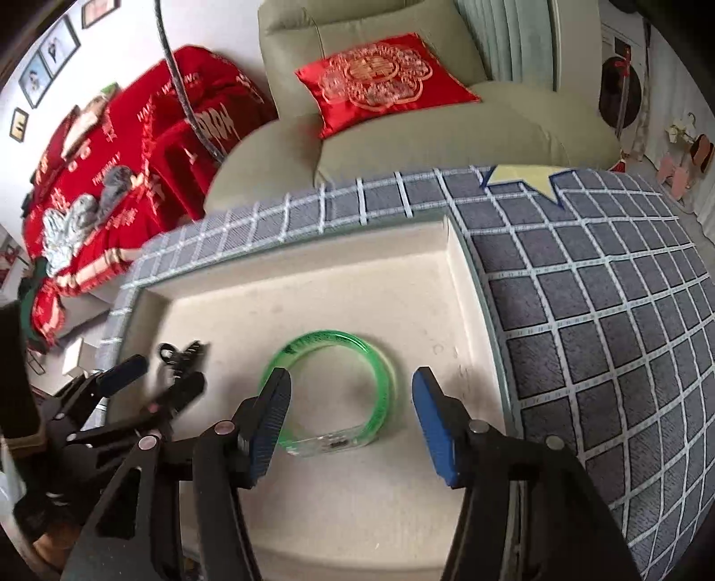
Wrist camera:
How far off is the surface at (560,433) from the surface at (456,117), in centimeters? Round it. ~59 centimeters
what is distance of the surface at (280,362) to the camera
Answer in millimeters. ~161 millimeters
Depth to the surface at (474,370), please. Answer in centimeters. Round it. ~14 centimeters
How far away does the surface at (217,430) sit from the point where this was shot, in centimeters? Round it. ~7 centimeters
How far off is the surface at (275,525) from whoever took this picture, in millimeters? ~118 millimeters
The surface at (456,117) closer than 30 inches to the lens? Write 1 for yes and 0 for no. 1
